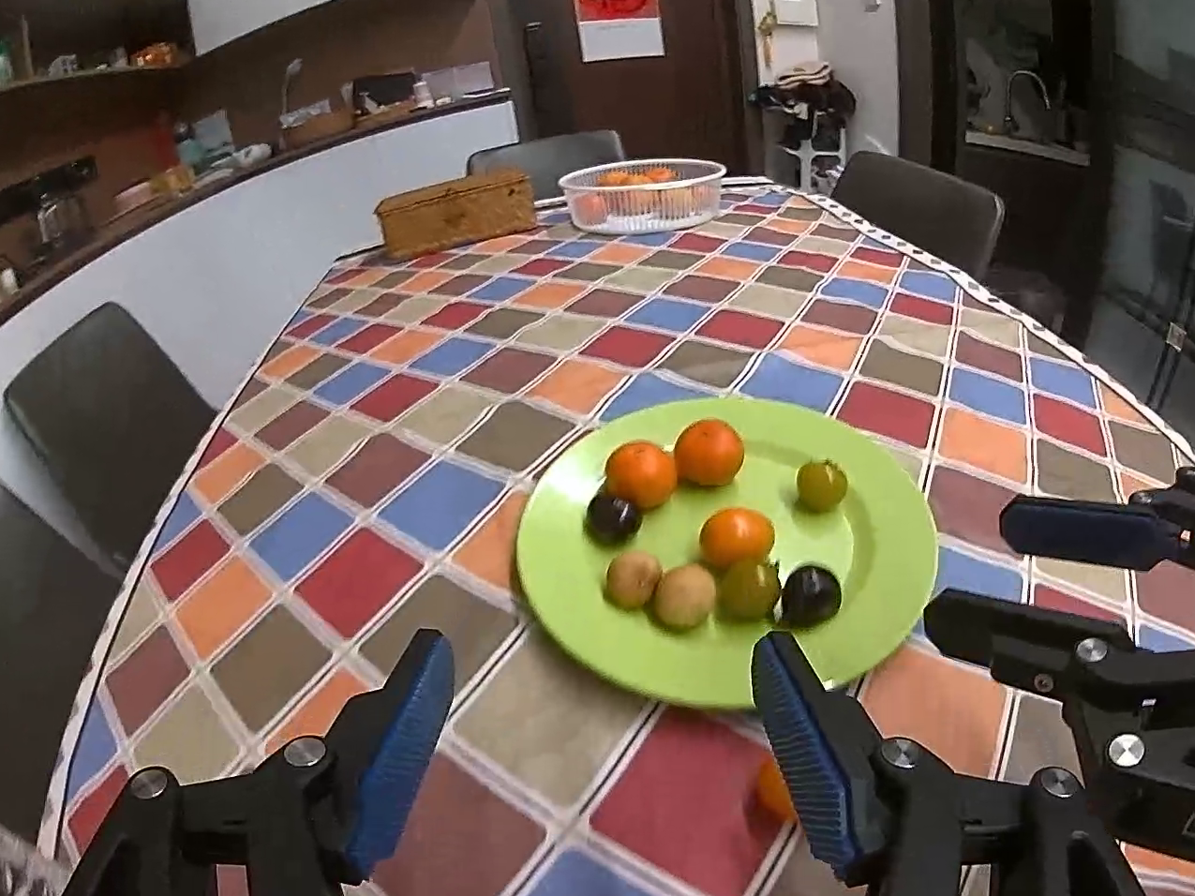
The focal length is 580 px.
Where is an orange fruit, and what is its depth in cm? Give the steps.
Pixel: (637, 470)
Opposite edges: (609, 457), (675, 489)
Span in pixels = √((675 - 609)² + (489 - 457)²) = 73 px
Real span ≈ 4.0 cm
Depth = focal length · real span / span in pixels = 580 · 4.0 / 73 = 31.8 cm
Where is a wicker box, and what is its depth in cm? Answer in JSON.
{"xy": [492, 204], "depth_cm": 82.5}
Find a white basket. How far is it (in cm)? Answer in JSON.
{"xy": [690, 200], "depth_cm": 76.3}
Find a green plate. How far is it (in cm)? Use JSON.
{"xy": [877, 538], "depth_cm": 27.6}
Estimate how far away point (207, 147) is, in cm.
152.1
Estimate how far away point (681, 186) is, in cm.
70.2
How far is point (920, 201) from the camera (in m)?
0.65
